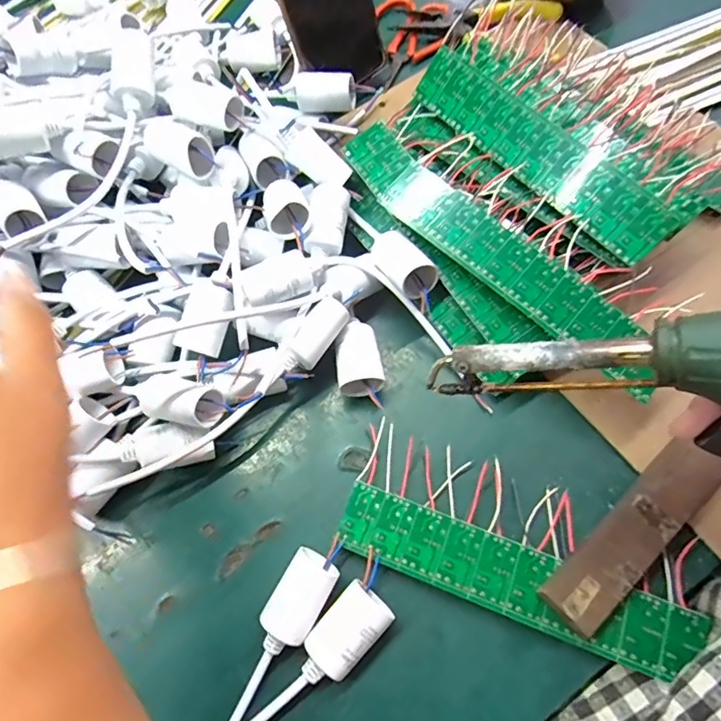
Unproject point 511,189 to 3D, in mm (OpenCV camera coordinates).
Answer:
(106, -120, 357)

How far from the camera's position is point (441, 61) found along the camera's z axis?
37.0 cm

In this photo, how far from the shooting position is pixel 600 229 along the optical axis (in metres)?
0.325

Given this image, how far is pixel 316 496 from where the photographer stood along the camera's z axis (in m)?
0.325

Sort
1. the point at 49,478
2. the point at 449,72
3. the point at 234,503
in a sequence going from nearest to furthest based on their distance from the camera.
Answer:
1. the point at 49,478
2. the point at 234,503
3. the point at 449,72

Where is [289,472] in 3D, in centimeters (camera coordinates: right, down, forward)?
(-4.6, 7.3, 33.2)

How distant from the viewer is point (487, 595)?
28.6 centimetres

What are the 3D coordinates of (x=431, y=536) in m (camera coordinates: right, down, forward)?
(0.041, 0.103, 0.299)

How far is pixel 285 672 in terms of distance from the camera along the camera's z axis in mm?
277

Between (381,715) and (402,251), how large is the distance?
0.272 meters

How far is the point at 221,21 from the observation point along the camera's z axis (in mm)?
479

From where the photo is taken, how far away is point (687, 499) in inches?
11.21

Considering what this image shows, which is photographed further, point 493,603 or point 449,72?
point 449,72

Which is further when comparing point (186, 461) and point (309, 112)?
point (309, 112)

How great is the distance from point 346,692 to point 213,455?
15.6 centimetres

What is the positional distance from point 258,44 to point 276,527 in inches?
16.30

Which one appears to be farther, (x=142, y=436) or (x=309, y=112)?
(x=309, y=112)

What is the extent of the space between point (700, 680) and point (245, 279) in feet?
1.011

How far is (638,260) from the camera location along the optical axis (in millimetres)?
317

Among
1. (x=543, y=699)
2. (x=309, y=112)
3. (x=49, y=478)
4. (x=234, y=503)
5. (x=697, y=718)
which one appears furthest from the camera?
(x=309, y=112)

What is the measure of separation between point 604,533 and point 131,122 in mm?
400

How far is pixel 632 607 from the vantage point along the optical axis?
27.8 cm

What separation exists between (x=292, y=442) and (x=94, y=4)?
468mm
